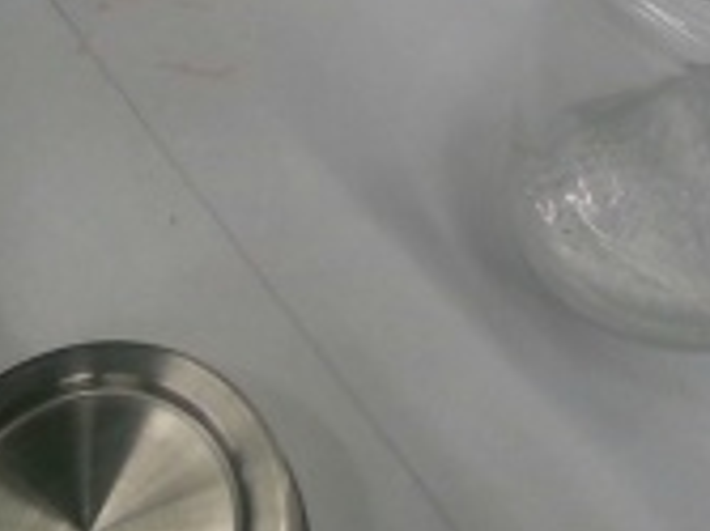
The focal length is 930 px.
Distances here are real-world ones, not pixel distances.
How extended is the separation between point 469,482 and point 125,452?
0.209 ft

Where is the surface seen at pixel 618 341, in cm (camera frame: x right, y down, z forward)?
(5.3, 1.5, 19.1)

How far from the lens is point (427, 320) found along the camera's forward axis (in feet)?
0.640

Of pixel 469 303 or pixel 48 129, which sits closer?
pixel 469 303

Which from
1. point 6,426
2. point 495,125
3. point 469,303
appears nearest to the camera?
point 6,426

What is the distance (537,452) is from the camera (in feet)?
0.591

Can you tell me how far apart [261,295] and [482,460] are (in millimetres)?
57

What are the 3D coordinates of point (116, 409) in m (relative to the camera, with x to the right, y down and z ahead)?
(-0.043, 0.026, 0.169)

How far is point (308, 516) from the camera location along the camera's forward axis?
17.6cm

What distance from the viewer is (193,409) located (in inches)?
6.65

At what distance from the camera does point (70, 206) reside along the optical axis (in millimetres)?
214

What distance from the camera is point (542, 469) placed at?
0.586 ft

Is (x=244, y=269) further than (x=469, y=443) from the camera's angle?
Yes

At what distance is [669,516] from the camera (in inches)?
6.82

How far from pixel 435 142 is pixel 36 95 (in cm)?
10.2

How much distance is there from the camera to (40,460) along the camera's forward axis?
0.541 feet

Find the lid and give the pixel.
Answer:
[104,528]

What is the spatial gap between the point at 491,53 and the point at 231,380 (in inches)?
4.17
